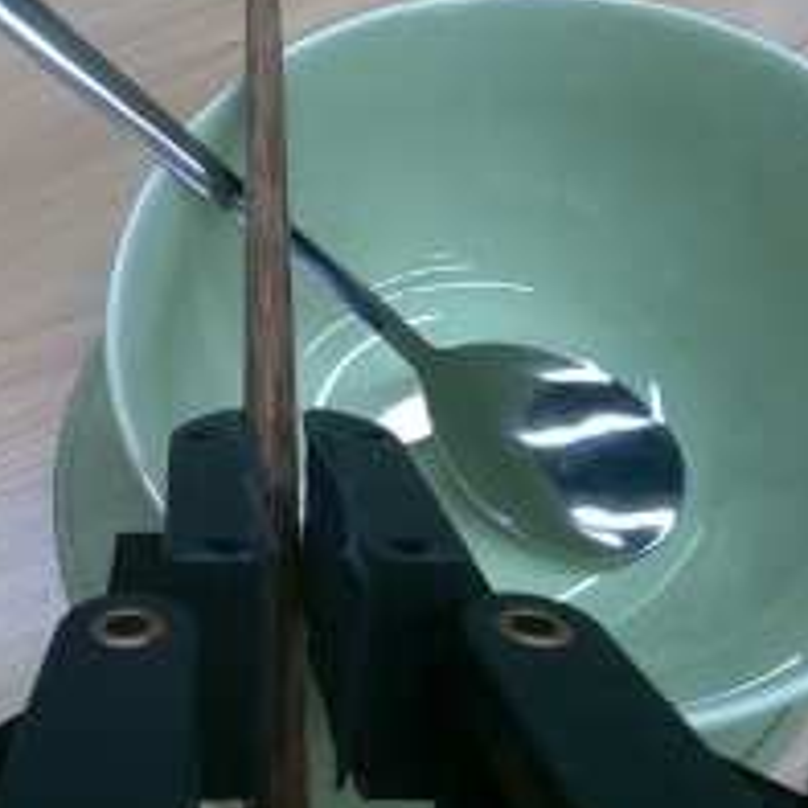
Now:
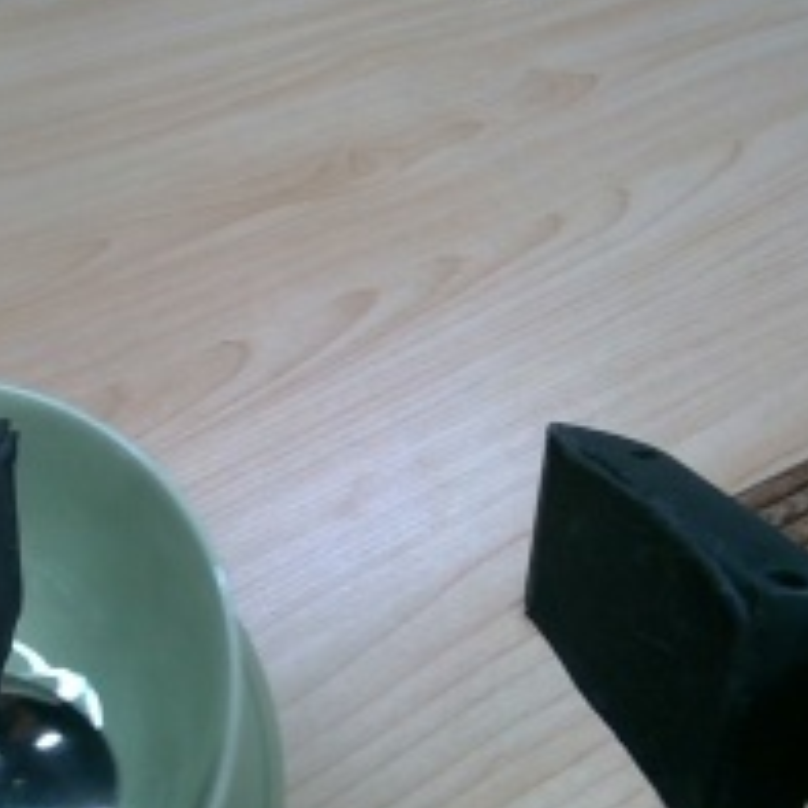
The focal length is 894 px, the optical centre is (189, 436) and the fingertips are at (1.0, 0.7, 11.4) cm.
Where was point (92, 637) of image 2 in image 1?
[638, 333]
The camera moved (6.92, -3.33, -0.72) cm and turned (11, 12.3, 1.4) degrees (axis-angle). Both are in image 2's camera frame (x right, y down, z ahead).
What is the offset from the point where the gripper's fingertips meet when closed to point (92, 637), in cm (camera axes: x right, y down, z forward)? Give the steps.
In image 1: (638, 333)
Lens distortion: small
With the camera's turn undone = (638, 333) rotated by (-11, -12.3, -1.4) degrees = (416, 499)
Parallax in x = 416 − 92 = 324 px
Pixels from centre = 416 − 189 = 227 px
Depth = (focal length × move right − pixels from centre × move ahead) ÷ parallax = (894 × 6.92 − 227 × (-0.72)) ÷ 324 = (6186.48 − (-163.44)) ÷ 324 = 6349.92 ÷ 324 = 19.6 cm
Right of the camera = (x − centre x) × depth ÷ focal length = (92 − 189) × 19.6 ÷ 894 = -2.1 cm
Down from the camera = (y − centre y) × depth ÷ focal length = (637 − 436) × 19.6 ÷ 894 = 4.4 cm
Offset = (right, down, depth) − fingertips = (-2.1, 4.4, 19.6) − (1.0, 0.7, 11.4) = (-3.1, 3.7, 8.2) cm
Would the fingertips close on that exact spot? no
